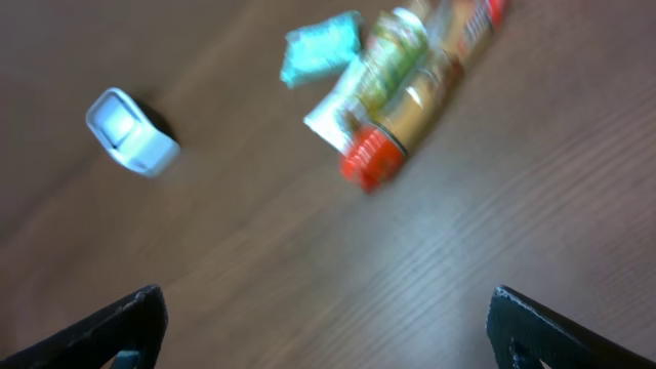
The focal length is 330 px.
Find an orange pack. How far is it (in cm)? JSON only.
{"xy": [416, 108], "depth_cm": 36.5}
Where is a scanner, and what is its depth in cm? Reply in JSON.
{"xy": [130, 130], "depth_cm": 55.4}
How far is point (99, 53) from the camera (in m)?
0.57
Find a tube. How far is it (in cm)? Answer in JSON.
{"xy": [370, 76], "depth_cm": 36.1}
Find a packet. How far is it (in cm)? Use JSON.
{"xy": [323, 46], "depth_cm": 47.9}
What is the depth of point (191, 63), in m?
0.64
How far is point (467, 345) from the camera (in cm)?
32.6
